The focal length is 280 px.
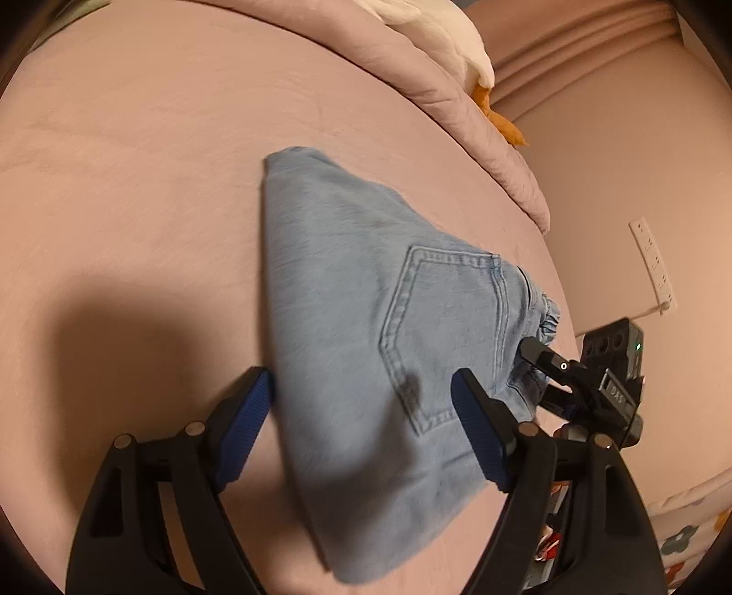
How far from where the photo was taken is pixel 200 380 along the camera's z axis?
90 mm

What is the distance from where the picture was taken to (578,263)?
1.00 metres

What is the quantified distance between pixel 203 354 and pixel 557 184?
150.5 centimetres

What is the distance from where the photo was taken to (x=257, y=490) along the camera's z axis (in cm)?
8.6

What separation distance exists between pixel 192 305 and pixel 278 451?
6.9cm

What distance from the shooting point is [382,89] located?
12.84 inches

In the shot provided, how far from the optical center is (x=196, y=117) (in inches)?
4.85

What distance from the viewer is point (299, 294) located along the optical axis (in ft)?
0.38

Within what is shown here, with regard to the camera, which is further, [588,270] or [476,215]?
[588,270]

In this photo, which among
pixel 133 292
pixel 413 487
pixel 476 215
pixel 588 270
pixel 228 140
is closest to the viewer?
pixel 133 292

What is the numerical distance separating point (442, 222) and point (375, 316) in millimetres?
184

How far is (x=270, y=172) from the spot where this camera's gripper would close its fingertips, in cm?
11.9

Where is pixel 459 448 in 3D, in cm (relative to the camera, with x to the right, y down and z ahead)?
(5.5, 8.8, 14.4)

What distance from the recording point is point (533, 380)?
8.67 inches

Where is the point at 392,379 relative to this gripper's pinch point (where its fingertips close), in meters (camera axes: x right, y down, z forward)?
(0.012, 0.002, -0.003)

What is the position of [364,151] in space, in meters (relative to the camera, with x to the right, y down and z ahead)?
(-0.002, -0.134, 0.229)

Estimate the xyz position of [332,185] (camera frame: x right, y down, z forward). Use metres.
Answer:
(-0.019, -0.063, 0.146)

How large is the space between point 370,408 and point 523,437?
0.07m

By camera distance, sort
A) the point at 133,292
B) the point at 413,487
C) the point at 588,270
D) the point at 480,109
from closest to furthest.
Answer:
1. the point at 133,292
2. the point at 413,487
3. the point at 480,109
4. the point at 588,270

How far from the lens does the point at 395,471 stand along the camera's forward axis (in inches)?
4.40

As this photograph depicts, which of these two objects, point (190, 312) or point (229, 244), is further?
point (229, 244)

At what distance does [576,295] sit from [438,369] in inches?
48.84

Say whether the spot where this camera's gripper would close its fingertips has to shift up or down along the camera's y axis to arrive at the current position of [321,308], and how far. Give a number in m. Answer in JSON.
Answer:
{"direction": "up", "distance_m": 0.031}

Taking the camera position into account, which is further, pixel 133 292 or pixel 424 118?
pixel 424 118

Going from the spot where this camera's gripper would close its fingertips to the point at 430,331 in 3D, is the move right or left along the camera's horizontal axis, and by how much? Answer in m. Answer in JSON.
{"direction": "right", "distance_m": 0.035}

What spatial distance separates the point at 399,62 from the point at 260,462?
484mm

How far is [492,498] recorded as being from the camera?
18.3cm
